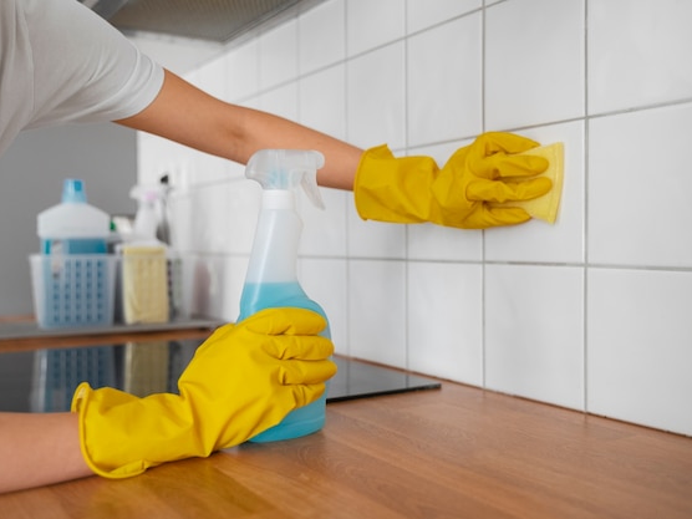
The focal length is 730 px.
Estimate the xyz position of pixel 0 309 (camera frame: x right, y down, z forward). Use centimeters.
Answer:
(-97, 14, 205)

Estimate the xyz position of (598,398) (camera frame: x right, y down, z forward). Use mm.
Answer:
(297, 164, 855)

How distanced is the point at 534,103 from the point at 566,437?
0.41m

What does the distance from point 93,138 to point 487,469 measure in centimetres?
184

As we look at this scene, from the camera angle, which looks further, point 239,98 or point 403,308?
point 239,98

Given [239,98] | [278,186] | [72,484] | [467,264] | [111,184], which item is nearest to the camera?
[72,484]

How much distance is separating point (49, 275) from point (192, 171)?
0.53 m

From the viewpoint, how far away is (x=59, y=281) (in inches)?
62.4

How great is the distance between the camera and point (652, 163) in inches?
30.9

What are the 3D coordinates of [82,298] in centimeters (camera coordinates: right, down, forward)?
(-58, 9, 161)

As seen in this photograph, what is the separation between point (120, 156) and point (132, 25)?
0.79m

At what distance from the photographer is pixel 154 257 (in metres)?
1.66

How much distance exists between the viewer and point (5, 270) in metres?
2.06

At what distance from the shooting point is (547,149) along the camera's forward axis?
0.90 metres

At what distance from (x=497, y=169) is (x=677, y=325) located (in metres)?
0.27

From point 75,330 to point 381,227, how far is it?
76cm

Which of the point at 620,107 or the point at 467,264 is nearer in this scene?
the point at 620,107

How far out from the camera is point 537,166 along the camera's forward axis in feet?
2.91

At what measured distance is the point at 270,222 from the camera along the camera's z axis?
0.76 meters

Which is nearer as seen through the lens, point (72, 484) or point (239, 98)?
point (72, 484)

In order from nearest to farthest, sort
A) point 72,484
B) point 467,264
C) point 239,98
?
point 72,484 → point 467,264 → point 239,98

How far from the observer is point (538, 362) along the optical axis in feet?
3.04

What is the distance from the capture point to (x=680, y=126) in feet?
2.49
